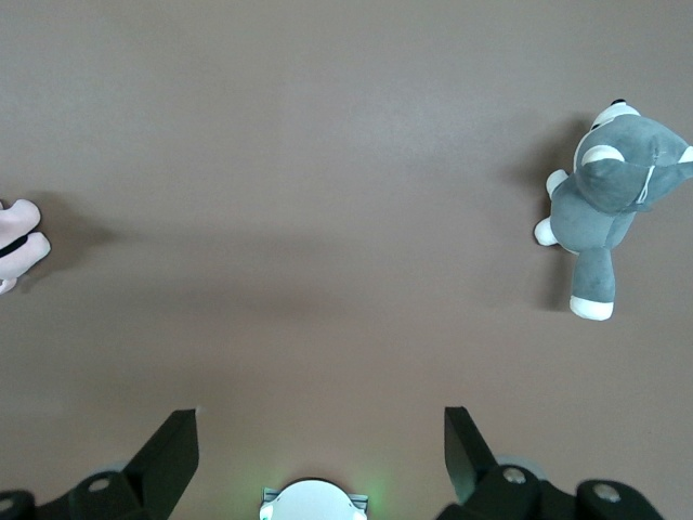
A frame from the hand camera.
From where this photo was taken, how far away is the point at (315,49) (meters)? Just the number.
0.585
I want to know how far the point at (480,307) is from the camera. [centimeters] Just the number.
66.4
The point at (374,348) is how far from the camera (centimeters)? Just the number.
68.0
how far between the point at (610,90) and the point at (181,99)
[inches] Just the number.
24.2
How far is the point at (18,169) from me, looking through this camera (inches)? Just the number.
24.6
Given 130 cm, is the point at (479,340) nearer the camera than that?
Yes.
